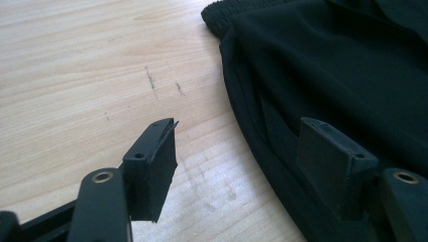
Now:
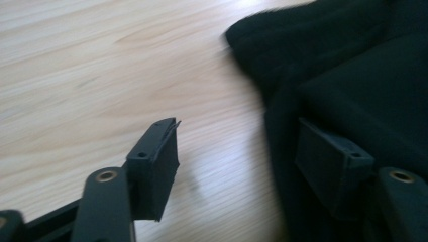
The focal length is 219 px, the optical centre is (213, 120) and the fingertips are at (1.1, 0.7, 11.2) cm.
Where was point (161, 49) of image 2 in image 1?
[162, 23]
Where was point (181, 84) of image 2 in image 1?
[174, 40]
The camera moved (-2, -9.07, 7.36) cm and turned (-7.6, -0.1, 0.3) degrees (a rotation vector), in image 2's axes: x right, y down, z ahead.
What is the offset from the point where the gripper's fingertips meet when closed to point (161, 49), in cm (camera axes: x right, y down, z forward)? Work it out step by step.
In image 1: (162, 23)
Lens distortion: small
Without the rotation = (162, 23) rotated by (7.6, 0.1, -0.3) degrees = (158, -14)
Parallax in y = -14 - 49 = -63 px
Pixels from centre = -14 - 120 = -134 px
Depth = (focal length · move down - pixels from centre · move ahead) / parallax = (219 · (-9.07) - (-134) · 7.36) / (-63) = (-1986.33 - (-986.24)) / (-63) = -1000.09 / (-63) = 15.9 cm
Right of the camera = (x - centre x) · depth / focal length = (161 - 213) · 15.9 / 219 = -3.8 cm
Down from the camera = (y - centre y) · depth / focal length = (49 - 120) · 15.9 / 219 = -5.2 cm
From the fingertips = (right, down, depth) - fingertips = (-3.8, -5.2, 15.9) - (1.1, 0.7, 11.2) = (-4.9, -5.9, 4.7) cm
Would the fingertips close on that exact spot? no
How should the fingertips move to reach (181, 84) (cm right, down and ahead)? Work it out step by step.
In image 1: (174, 40)
Lens distortion: small
Without the rotation = (174, 40) rotated by (7.6, 0.1, -0.3) degrees = (172, 5)
Parallax in y = 5 - 84 = -79 px
Pixels from centre = 5 - 120 = -115 px
Depth = (focal length · move down - pixels from centre · move ahead) / parallax = (219 · (-9.07) - (-115) · 7.36) / (-79) = (-1986.33 - (-846.4)) / (-79) = -1139.93 / (-79) = 14.4 cm
Right of the camera = (x - centre x) · depth / focal length = (181 - 213) · 14.4 / 219 = -2.1 cm
Down from the camera = (y - centre y) · depth / focal length = (84 - 120) · 14.4 / 219 = -2.4 cm
From the fingertips = (right, down, depth) - fingertips = (-2.1, -2.4, 14.4) - (1.1, 0.7, 11.2) = (-3.2, -3.1, 3.2) cm
Would the fingertips close on that exact spot? no
